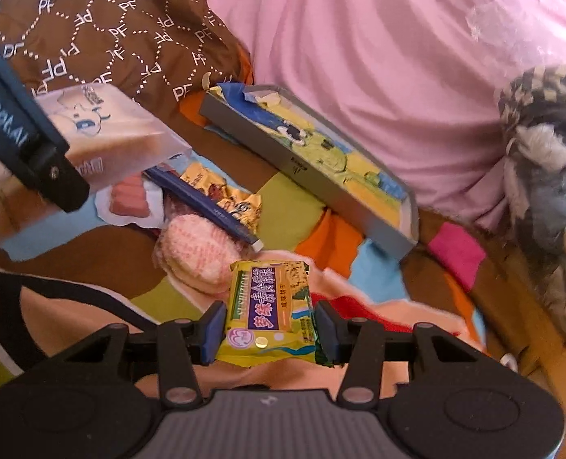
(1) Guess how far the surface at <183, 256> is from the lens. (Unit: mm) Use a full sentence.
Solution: From where the picture was taken, the surface at <183, 256> is about 217mm away.
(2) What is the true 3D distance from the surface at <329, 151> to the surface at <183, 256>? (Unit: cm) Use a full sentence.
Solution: The distance separating the surface at <329, 151> and the surface at <183, 256> is roughly 40.2cm.
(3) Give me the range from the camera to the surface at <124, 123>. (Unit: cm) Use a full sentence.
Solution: The surface at <124, 123> lies at roughly 14.1cm from the camera.
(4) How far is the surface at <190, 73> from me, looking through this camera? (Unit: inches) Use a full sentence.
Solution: The surface at <190, 73> has a depth from the camera of 15.9in.
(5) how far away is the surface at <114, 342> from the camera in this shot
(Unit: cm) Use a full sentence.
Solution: The camera sees the surface at <114, 342> at a depth of 7.2cm.
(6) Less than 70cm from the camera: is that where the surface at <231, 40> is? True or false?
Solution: true
